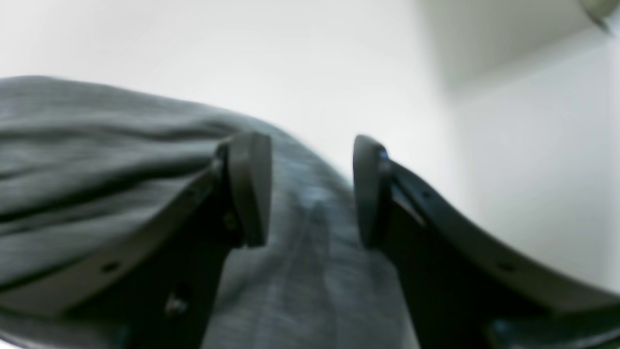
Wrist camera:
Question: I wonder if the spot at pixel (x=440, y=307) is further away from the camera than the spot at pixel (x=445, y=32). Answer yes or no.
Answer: no

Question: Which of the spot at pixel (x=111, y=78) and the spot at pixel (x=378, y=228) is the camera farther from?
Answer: spot at pixel (x=111, y=78)

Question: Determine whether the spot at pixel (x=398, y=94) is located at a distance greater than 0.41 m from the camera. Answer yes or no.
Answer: no

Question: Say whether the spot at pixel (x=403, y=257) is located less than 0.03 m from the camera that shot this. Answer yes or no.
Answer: no

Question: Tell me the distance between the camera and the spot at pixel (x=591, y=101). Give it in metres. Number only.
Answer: 0.189

